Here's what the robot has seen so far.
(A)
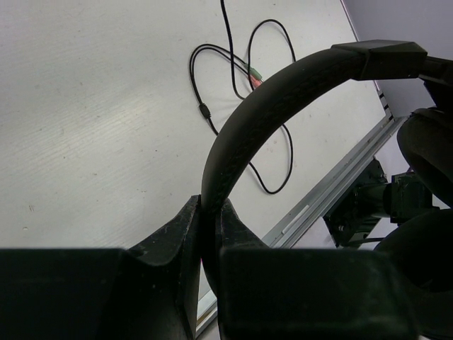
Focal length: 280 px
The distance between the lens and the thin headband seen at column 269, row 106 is 0.096 metres.
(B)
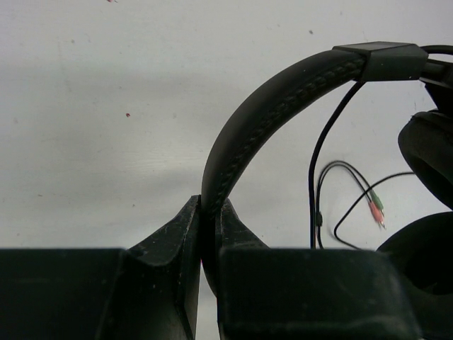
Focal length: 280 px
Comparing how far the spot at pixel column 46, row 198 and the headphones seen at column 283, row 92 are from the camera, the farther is the spot at pixel column 46, row 198.
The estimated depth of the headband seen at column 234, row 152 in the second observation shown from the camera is 0.101 metres.
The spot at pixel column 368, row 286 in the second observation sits 0.031 metres from the camera.
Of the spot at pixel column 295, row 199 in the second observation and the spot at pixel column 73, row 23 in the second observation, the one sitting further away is the spot at pixel column 295, row 199 in the second observation.
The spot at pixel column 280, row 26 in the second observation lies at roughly 0.401 metres from the camera.
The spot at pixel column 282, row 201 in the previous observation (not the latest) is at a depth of 0.435 metres.
